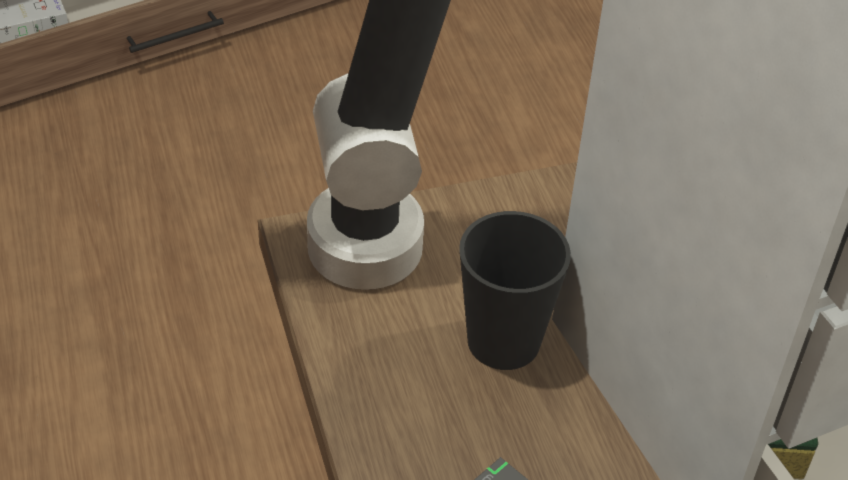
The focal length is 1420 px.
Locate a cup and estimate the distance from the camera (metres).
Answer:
[514, 264], 0.936 metres

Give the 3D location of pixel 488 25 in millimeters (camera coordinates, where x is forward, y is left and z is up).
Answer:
(2504, -114, 379)

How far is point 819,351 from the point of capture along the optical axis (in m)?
0.70

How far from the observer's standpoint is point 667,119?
2.444 feet

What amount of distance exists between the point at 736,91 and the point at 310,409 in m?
0.38

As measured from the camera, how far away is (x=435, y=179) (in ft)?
7.32

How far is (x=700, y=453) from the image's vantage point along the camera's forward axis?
2.692ft

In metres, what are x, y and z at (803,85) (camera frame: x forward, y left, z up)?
(0.626, -0.168, 0.068)

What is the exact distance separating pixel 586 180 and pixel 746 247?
0.539 ft

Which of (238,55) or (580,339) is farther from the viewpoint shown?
(238,55)

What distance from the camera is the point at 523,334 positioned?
90.3 cm

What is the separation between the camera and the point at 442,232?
1.02 metres

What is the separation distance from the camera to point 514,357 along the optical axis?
92.4 centimetres

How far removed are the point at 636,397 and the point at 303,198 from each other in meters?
1.36

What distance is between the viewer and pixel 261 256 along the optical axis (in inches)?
82.84

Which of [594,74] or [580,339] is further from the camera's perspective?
[580,339]

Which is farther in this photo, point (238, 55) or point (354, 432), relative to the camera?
point (238, 55)

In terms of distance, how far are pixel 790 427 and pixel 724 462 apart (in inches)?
2.50
